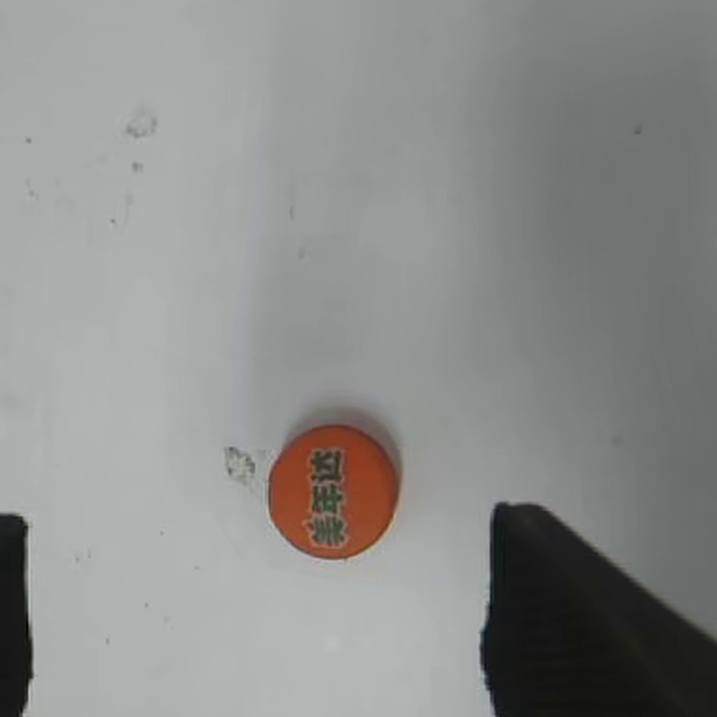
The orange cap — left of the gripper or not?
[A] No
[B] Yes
[A] No
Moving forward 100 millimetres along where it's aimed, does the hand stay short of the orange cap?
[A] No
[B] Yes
[A] No
